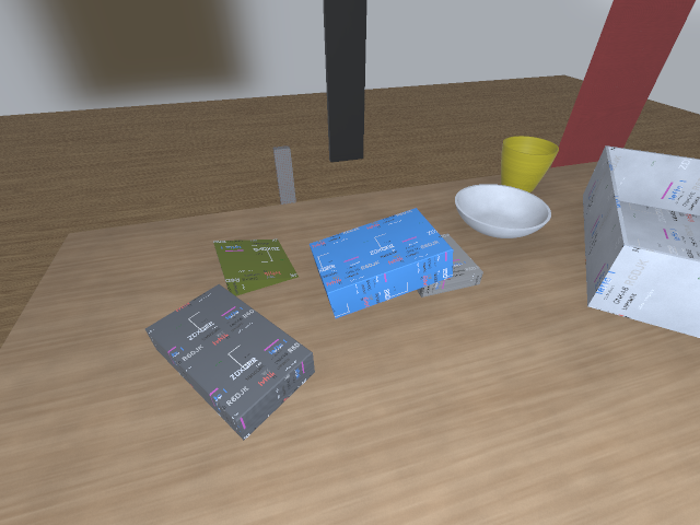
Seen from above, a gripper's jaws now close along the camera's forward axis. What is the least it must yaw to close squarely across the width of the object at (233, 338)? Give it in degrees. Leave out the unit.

40

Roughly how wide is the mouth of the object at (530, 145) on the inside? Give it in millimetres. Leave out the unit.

67

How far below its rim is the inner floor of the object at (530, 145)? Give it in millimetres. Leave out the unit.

57

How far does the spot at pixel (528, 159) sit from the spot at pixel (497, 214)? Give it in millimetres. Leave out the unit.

87

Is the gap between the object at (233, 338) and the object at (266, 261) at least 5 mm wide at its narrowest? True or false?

True

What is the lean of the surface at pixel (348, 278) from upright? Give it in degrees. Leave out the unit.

80

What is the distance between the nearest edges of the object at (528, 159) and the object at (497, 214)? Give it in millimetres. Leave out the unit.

40

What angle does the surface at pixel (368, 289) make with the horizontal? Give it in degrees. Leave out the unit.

90

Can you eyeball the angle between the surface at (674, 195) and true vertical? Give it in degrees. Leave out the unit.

0

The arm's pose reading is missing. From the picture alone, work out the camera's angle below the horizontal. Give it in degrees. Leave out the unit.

39

